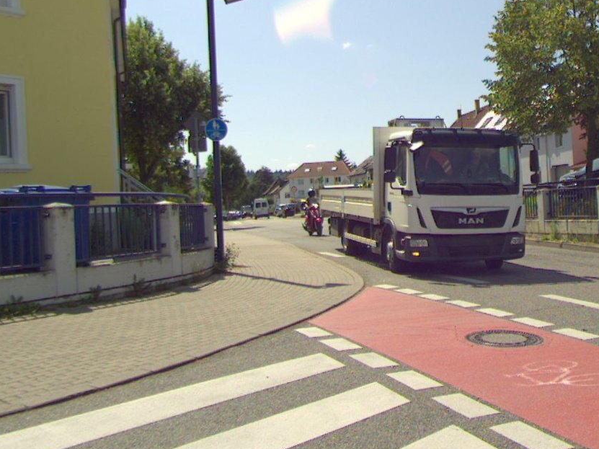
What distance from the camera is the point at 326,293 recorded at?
9.82 metres

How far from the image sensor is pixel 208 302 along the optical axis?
30.4 ft

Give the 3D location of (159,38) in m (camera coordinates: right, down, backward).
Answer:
(-8.86, -11.62, -47.67)

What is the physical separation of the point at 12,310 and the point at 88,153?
25.7ft

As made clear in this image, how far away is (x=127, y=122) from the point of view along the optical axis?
145ft

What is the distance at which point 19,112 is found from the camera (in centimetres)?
1540

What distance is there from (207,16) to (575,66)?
12.9 metres

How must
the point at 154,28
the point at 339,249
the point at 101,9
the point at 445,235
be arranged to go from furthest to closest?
the point at 154,28, the point at 101,9, the point at 339,249, the point at 445,235

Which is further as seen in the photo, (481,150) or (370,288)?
(481,150)

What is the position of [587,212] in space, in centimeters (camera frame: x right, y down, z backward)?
(744, -28, -1751)

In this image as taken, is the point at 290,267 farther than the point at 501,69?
No

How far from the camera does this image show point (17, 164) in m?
15.4

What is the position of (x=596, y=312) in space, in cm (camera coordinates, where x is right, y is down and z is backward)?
(337, 97, -770)

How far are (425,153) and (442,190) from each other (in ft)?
4.94

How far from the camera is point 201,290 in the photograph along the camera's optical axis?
10530 millimetres

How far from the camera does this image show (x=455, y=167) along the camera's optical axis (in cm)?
1343

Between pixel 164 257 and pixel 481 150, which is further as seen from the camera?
pixel 481 150

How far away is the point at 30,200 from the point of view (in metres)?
10.2

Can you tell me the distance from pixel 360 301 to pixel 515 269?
4.28 metres

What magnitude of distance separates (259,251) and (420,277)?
21.8ft

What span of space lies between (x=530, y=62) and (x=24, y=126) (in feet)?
48.1

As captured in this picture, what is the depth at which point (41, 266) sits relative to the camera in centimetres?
969

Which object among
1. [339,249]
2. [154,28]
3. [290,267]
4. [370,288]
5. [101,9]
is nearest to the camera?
[370,288]
